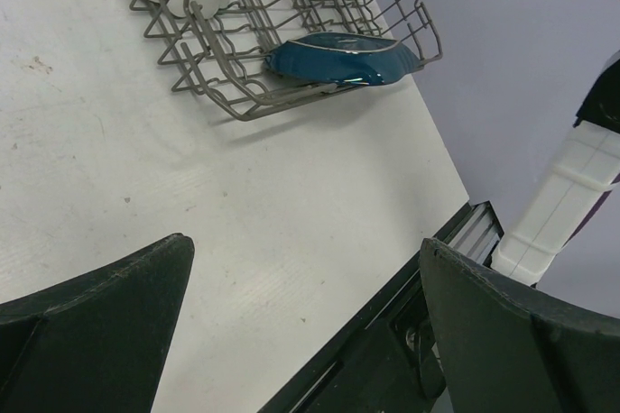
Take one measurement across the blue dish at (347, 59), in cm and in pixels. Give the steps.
True span ≈ 18.7 cm
Edges: (273, 50), (418, 67)
Span in pixels = √((418 - 273)² + (67 - 50)²) = 146 px
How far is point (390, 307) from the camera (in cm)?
51.2
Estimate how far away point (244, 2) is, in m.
0.482
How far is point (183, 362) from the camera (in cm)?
32.5
